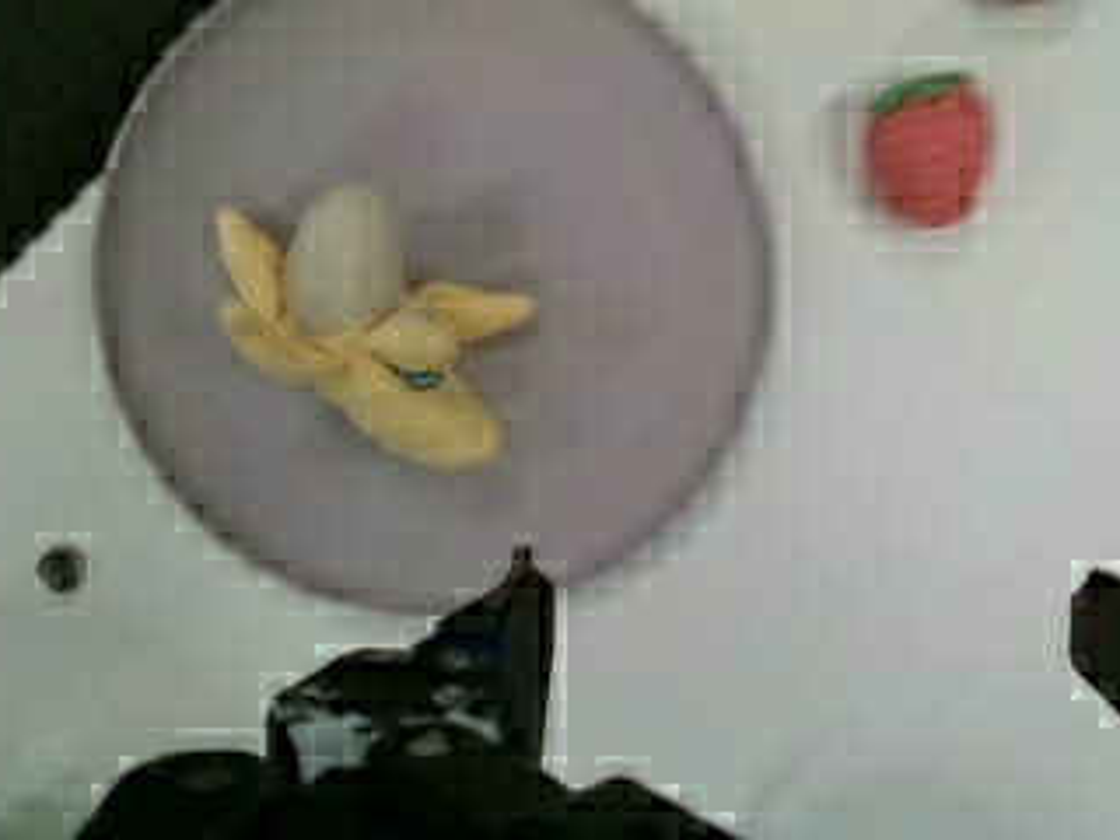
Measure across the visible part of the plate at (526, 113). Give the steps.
Physical size ≈ 24.8 cm
Opposite edges: (99, 306), (768, 306)
Size in the image = 768 − 99 = 669 px
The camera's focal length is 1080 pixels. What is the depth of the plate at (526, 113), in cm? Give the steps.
Depth = focal length × physical size / size in the image = 1080 × 24.8 / 669 = 40.0 cm
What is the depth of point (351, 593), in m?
0.41
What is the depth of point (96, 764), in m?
0.41
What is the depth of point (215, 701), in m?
0.41
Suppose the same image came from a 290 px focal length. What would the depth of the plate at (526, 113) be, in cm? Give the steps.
Depth = focal length × physical size / size in the image = 290 × 24.8 / 669 = 10.8 cm
